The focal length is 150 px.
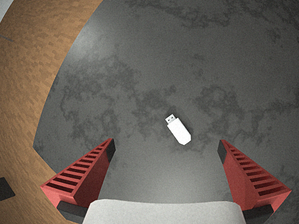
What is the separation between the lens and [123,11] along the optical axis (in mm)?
266

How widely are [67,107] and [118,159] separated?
0.146 metres

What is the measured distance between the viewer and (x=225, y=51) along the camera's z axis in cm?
21.8

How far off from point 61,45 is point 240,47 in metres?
1.515

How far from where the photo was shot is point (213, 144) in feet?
0.706

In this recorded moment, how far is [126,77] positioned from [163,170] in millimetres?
165

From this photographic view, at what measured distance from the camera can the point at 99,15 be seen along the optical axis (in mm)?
279

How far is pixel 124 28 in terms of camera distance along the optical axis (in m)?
0.261

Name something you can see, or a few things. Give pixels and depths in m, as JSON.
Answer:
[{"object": "plug", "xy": [178, 130], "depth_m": 0.219}]

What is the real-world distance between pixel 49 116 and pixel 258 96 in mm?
409

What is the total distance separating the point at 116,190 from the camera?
0.246 metres

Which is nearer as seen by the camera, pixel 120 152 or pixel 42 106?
pixel 120 152

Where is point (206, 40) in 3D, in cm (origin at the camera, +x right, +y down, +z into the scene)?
(9.5, -12.1, 22.6)

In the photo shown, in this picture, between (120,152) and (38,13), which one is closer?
(120,152)

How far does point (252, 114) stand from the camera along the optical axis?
0.203 metres

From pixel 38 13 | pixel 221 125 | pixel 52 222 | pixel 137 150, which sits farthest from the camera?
pixel 38 13

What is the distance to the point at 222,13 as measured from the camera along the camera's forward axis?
221 mm

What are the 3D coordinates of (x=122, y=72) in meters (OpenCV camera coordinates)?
(-0.047, -0.068, 0.255)
